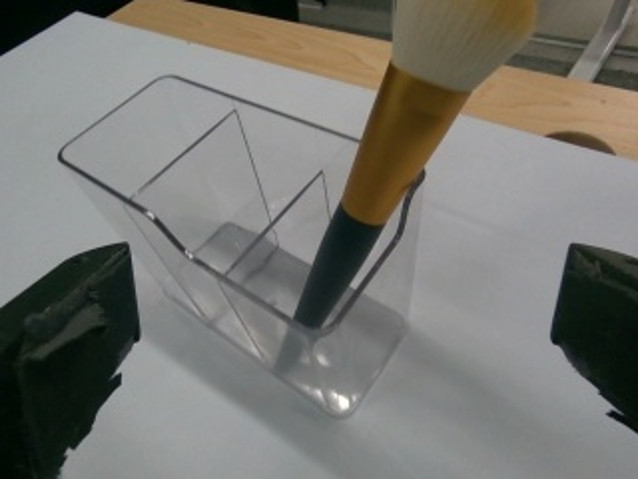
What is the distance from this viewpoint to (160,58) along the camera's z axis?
1.335 ft

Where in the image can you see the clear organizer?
[180, 180]

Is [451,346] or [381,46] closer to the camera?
[451,346]

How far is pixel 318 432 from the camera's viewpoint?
0.617 ft

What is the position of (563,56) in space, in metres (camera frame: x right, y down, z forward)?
(0.784, -0.587, 1.415)

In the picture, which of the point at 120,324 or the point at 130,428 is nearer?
the point at 120,324

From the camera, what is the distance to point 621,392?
0.248 ft

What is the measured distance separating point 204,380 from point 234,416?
24 millimetres

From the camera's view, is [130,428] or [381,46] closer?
[130,428]

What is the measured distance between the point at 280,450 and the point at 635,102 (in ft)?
1.105

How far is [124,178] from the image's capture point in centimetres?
18.8

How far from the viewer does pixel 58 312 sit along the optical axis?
0.209 feet

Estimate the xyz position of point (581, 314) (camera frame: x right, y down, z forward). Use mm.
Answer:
(48, 14, 82)

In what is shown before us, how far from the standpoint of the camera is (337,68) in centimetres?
39.5

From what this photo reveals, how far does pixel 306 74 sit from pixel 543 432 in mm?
298

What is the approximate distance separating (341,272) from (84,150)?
11.4cm

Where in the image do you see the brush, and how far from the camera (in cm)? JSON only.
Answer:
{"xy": [383, 164], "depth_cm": 12.3}

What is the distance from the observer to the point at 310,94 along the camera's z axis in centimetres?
34.0

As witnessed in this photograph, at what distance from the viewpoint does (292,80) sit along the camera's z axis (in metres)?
0.356
